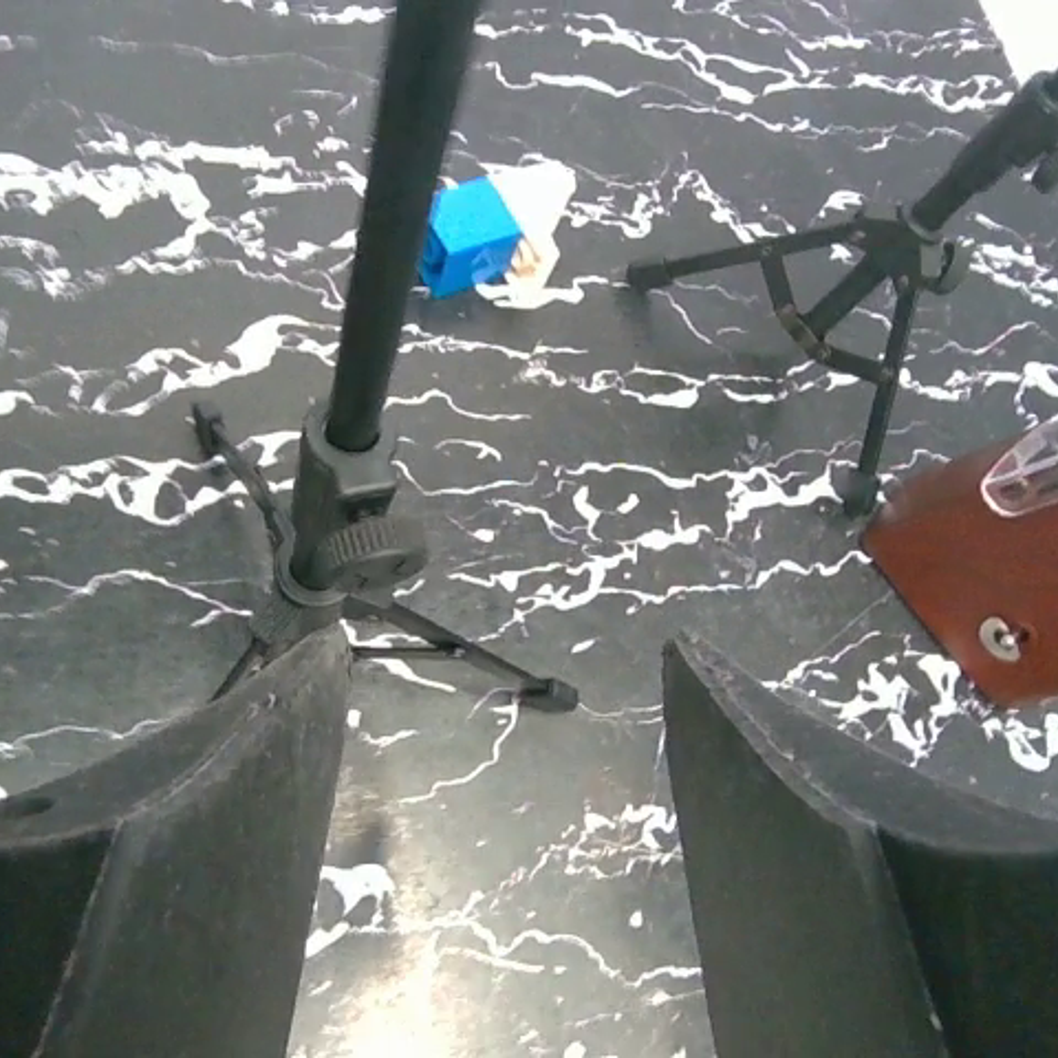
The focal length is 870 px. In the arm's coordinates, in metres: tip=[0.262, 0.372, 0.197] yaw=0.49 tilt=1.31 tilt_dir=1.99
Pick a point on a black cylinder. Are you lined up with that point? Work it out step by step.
Black cylinder: pixel (430, 38)
Going straight down, the gripper lands at: (374, 800)
Offset right in the image ≈ -0.029 m (measured in the arm's xy plane; from this camera angle, the point appears right of the landing spot)
Offset up in the image ≈ 0.046 m
Image right, in the arm's axes = (cos(yaw), sin(yaw)) = (cos(0.49), sin(0.49)) = (0.882, 0.471)
Image up, in the arm's axes = (-sin(yaw), cos(yaw)) = (-0.471, 0.882)
Move = offset right × image right + offset up × image up = -0.029 × (0.882, 0.471) + 0.046 × (-0.471, 0.882) = (-0.047, 0.027) m
Target = tip + move = (0.262, 0.372) + (-0.047, 0.027) = (0.215, 0.399) m
Distance to move = √((-0.047)² + 0.027²) = 0.054 m
Lined up (within 0.02 m)? 0.054 ≥ 0.02, so no
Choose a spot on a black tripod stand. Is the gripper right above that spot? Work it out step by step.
Black tripod stand: pixel (900, 241)
Going straight down, the gripper lands at: (374, 800)
Offset right in the image ≈ 0.188 m
Offset up in the image ≈ 0.216 m
Image right, in the arm's axes = (cos(yaw), sin(yaw)) = (cos(0.49), sin(0.49)) = (0.882, 0.471)
Image up, in the arm's axes = (-sin(yaw), cos(yaw)) = (-0.471, 0.882)
Move = offset right × image right + offset up × image up = 0.188 × (0.882, 0.471) + 0.216 × (-0.471, 0.882) = (0.064, 0.279) m
Target = tip + move = (0.262, 0.372) + (0.064, 0.279) = (0.326, 0.651) m
Distance to move = √(0.064² + 0.279²) = 0.286 m
Lined up (within 0.02 m)? 0.286 ≥ 0.02, so no
